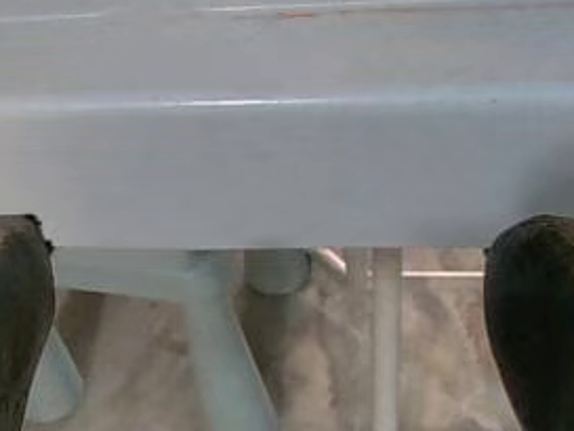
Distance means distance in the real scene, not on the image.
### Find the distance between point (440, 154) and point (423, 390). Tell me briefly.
Approximately 91.5 centimetres.

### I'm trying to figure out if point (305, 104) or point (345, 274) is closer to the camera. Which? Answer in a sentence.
Point (305, 104) is closest.

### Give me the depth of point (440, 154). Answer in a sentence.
Its depth is about 17.5 centimetres.

